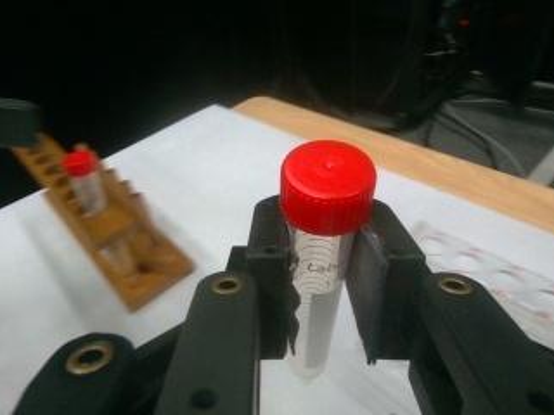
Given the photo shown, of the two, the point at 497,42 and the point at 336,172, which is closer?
the point at 336,172

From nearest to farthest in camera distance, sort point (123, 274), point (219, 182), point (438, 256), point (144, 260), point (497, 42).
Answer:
point (438, 256)
point (123, 274)
point (144, 260)
point (219, 182)
point (497, 42)

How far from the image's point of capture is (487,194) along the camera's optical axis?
415 millimetres

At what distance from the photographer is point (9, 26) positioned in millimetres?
845

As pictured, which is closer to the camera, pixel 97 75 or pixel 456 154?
pixel 97 75

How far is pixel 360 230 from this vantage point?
0.253 ft

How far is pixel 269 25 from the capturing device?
1481mm

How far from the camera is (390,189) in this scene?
41.1 centimetres

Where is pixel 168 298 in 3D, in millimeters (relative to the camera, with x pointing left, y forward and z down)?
(95, 333, 80)

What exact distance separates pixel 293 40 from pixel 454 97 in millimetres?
894

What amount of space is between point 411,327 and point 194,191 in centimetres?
39.9

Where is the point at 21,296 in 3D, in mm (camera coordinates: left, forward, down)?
(241, 356, 84)

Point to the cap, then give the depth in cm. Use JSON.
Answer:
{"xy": [328, 185], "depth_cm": 6.7}

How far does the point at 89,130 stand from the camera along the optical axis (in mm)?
1078

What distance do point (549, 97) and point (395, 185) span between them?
183.4 cm

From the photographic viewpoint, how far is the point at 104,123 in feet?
3.642

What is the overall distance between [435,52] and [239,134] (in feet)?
4.605

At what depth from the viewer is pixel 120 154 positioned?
542 mm
